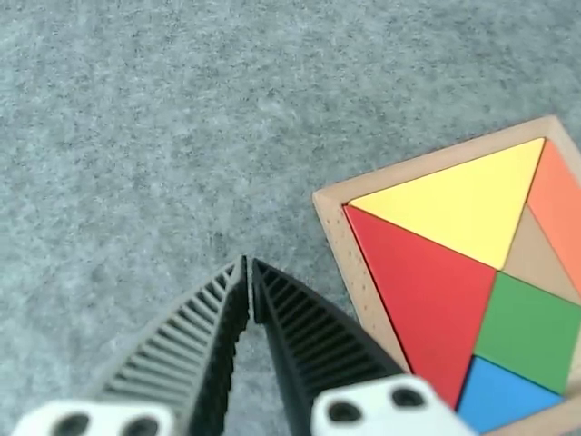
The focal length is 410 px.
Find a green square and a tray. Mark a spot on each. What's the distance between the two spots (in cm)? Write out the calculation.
Green square: pixel (531, 331), depth ≈ 16.1 cm
Tray: pixel (331, 227), depth ≈ 17.3 cm
Gap in the image plane ≈ 8.6 cm
Depth gap = 17.3 - 16.1 = 1.2 cm
Distance = √(gap in the image plane² + depth gap²) = √(8.6² + 1.2²) = 8.7 cm
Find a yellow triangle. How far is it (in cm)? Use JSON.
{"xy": [455, 204], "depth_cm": 17.7}
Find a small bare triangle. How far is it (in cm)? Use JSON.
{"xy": [535, 259], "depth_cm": 17.2}
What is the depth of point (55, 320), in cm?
16.2
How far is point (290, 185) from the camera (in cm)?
18.5
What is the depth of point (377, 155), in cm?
18.9
